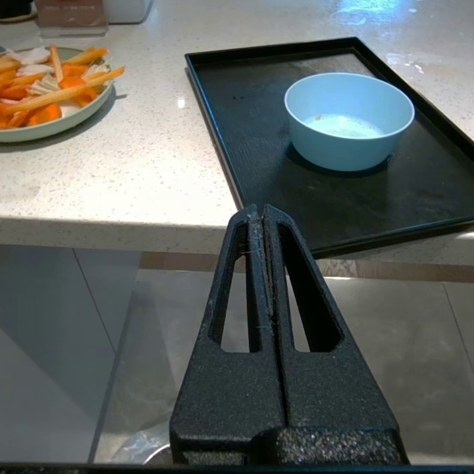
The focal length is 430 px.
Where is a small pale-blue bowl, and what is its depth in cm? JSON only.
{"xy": [350, 110], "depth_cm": 45.5}
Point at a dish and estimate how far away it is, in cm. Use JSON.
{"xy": [16, 103], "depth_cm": 45.2}
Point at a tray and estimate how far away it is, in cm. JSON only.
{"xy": [438, 191], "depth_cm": 38.9}
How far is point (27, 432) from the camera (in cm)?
63.8
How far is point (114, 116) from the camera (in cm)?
48.5
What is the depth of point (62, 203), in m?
0.39
